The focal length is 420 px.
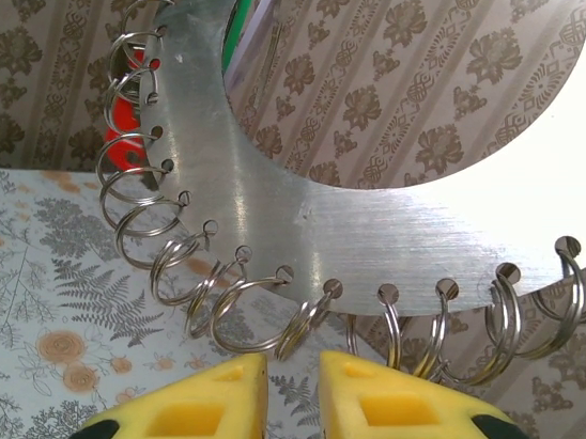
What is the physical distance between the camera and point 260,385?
7.7 centimetres

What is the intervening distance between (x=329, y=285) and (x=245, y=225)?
25 mm

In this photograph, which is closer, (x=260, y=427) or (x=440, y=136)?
(x=260, y=427)

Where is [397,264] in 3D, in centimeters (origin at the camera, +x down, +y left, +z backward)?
(0.9, -2.2, -8.7)

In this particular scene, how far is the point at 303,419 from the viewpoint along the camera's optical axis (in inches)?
17.46

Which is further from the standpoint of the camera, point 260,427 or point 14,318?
point 14,318

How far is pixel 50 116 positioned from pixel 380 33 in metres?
0.562

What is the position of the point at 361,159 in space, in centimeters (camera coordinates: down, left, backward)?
(-9.5, -11.0, -66.4)

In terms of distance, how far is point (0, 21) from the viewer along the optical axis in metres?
0.576

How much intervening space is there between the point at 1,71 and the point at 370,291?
2.399ft

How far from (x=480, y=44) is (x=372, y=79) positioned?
0.523 ft

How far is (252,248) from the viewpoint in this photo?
9.9 cm

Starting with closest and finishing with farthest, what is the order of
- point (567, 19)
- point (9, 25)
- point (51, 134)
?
1. point (567, 19)
2. point (9, 25)
3. point (51, 134)

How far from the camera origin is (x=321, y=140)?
0.707 metres

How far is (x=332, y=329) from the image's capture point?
618 mm

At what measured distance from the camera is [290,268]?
95mm

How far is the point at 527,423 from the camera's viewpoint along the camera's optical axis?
1.769 feet

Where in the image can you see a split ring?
(307, 325)
